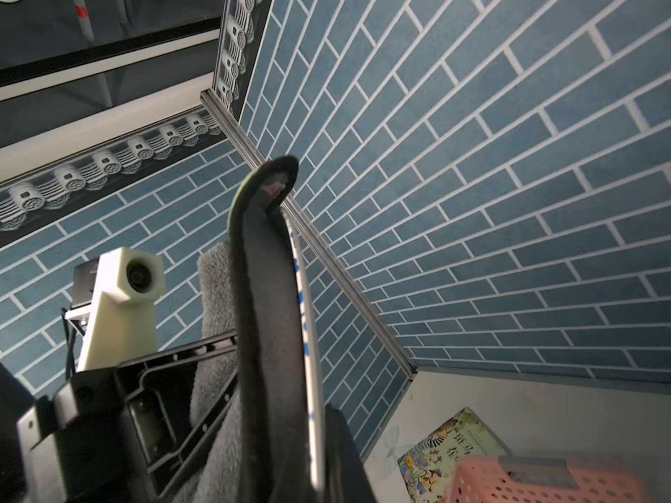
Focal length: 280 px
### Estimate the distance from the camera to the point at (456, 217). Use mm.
523

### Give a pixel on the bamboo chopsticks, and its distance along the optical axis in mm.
Not found

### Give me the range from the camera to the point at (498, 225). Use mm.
486

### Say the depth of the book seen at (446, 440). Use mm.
588

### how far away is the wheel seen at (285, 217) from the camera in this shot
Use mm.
Not in this picture

